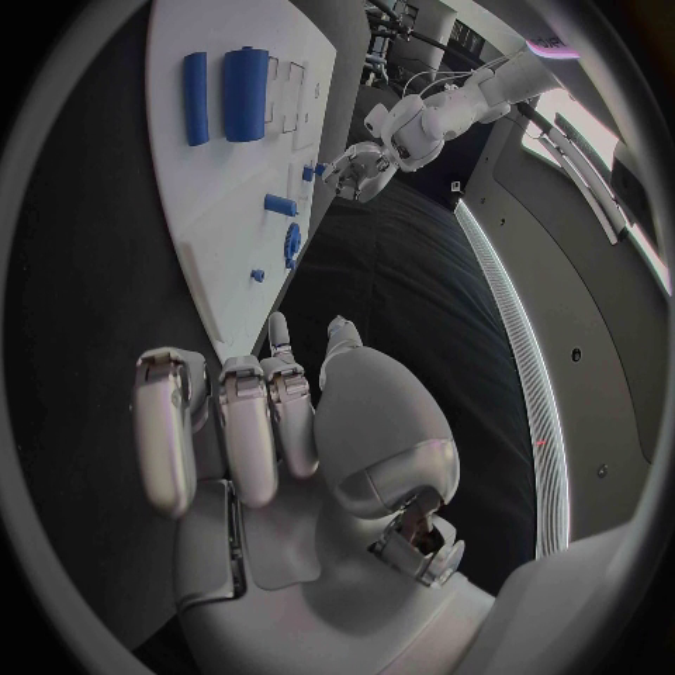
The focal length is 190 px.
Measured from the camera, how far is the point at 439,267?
1464 mm

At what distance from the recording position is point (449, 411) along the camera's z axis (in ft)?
2.893

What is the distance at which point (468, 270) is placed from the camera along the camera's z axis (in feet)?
5.346

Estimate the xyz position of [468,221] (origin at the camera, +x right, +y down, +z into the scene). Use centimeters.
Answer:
(199.3, -135.1, 215.1)

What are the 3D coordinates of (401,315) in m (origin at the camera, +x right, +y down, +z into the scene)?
(0.415, -0.102, 1.095)

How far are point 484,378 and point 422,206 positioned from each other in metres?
1.949

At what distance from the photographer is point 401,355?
97.2 centimetres

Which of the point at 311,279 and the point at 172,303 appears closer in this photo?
the point at 172,303

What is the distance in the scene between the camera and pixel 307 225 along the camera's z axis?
0.470 meters

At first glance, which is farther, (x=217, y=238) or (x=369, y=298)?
(x=369, y=298)

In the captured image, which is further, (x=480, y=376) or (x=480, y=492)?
(x=480, y=376)

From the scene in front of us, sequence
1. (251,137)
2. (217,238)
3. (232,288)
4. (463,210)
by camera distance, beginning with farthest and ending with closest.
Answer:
(463,210)
(232,288)
(217,238)
(251,137)

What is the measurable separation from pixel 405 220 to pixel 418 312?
1047mm

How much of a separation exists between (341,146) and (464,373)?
3.893ft

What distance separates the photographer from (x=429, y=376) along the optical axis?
0.957 metres

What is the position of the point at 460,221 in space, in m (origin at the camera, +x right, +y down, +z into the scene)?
(1.963, -1.418, 2.313)

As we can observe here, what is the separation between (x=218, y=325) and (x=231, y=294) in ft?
0.096

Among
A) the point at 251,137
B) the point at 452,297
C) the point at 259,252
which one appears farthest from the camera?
the point at 452,297

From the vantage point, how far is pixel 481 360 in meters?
1.098

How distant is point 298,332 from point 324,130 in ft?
2.263

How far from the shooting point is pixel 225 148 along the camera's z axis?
0.364 ft

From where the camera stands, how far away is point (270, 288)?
1.059 feet

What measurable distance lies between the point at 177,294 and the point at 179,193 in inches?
2.56
